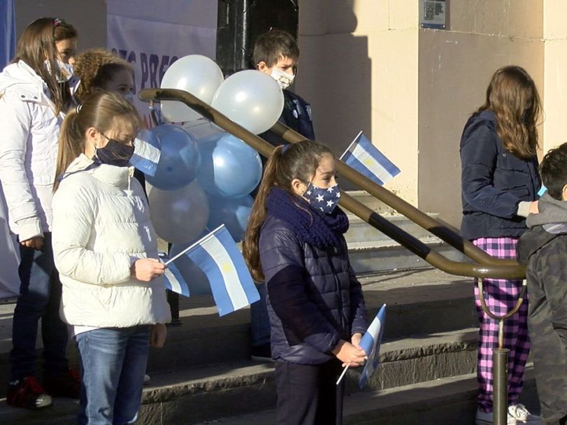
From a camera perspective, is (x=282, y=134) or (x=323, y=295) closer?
(x=323, y=295)

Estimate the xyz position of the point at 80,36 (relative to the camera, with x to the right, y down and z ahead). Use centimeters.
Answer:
(-141, -122, 771)

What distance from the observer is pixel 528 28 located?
32.7 feet

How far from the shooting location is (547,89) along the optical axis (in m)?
10.1

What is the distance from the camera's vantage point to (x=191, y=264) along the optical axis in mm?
4671

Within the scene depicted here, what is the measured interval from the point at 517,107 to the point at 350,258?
2901 mm

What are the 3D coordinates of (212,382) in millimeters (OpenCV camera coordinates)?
(-320, 772, 5064)

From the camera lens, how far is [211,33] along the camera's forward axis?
8.49m

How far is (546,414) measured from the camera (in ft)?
13.6

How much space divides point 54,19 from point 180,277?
1.39 metres

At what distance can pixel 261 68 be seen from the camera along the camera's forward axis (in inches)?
217

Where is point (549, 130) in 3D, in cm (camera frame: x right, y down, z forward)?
(239, -74, 1011)

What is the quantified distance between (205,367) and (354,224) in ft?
10.3

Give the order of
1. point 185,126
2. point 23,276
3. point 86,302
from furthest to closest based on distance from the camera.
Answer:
point 185,126 > point 23,276 > point 86,302

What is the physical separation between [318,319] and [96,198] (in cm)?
87

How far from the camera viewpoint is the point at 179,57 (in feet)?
26.9

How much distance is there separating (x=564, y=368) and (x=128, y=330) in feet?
5.13

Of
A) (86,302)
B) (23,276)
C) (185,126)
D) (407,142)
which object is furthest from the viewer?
(407,142)

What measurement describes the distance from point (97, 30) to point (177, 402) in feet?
12.2

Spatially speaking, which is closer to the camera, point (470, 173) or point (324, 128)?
point (470, 173)

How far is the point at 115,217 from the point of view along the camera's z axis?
389 cm

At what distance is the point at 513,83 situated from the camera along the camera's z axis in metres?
5.18

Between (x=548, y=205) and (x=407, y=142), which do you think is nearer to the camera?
(x=548, y=205)
